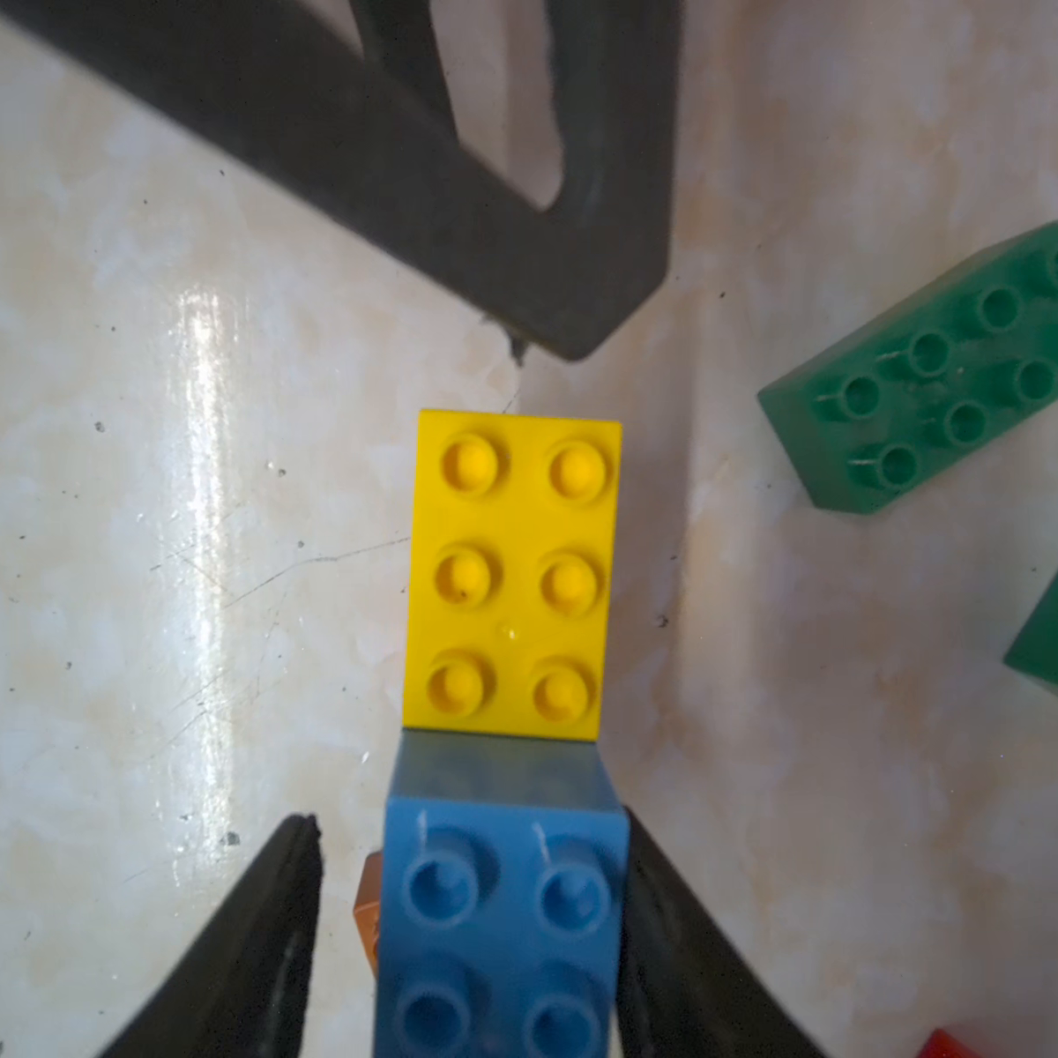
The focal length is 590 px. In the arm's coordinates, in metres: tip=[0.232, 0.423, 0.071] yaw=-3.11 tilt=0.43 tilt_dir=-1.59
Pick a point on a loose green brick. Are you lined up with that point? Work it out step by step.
Loose green brick: pixel (941, 368)
Where the gripper would land: (463, 852)
Error right in the image ≈ 0.101 m
Error up in the image ≈ 0.079 m
Image right, in the arm's axes = (cos(yaw), sin(yaw)) = (cos(-3.11), sin(-3.11)) = (-1.000, -0.032)
Image up, in the arm's axes = (-sin(yaw), cos(yaw)) = (0.032, -1.000)
Move = error right · image right + error up · image up = 0.101 · (-1.000, -0.032) + 0.079 · (0.032, -1.000) = (-0.098, -0.082) m
Target = tip + move = (0.232, 0.423) + (-0.098, -0.082) = (0.134, 0.341) m
Length of the move = √((-0.098)² + (-0.082)²) = 0.128 m
Lined up (within 0.02 m)? 0.128 ≥ 0.02, so no
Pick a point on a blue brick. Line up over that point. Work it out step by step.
Blue brick: pixel (501, 924)
Where the gripper would land: (463, 852)
Error right in the image ≈ 0.004 m
Error up in the image ≈ 0.003 m
Image right, in the arm's axes = (cos(yaw), sin(yaw)) = (cos(-3.11), sin(-3.11)) = (-1.000, -0.032)
Image up, in the arm's axes = (-sin(yaw), cos(yaw)) = (0.032, -1.000)
Move = error right · image right + error up · image up = 0.004 · (-1.000, -0.032) + 0.003 · (0.032, -1.000) = (-0.004, -0.003) m
Target = tip + move = (0.232, 0.423) + (-0.004, -0.003) = (0.228, 0.420) m
Length of the move = √((-0.004)² + (-0.003)²) = 0.005 m
Lined up before moving (within 0.02 m)? 0.005 < 0.02, so yes
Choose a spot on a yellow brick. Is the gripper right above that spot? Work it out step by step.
Yellow brick: pixel (511, 567)
Where the gripper would land: (463, 852)
Error right in the image ≈ 0.007 m
Error up in the image ≈ 0.043 m
Image right, in the arm's axes = (cos(yaw), sin(yaw)) = (cos(-3.11), sin(-3.11)) = (-1.000, -0.032)
Image up, in the arm's axes = (-sin(yaw), cos(yaw)) = (0.032, -1.000)
Move = error right · image right + error up · image up = 0.007 · (-1.000, -0.032) + 0.043 · (0.032, -1.000) = (-0.006, -0.043) m
Target = tip + move = (0.232, 0.423) + (-0.006, -0.043) = (0.226, 0.380) m
Length of the move = √((-0.006)² + (-0.043)²) = 0.043 m
Lined up (within 0.02 m)? 0.043 ≥ 0.02, so no
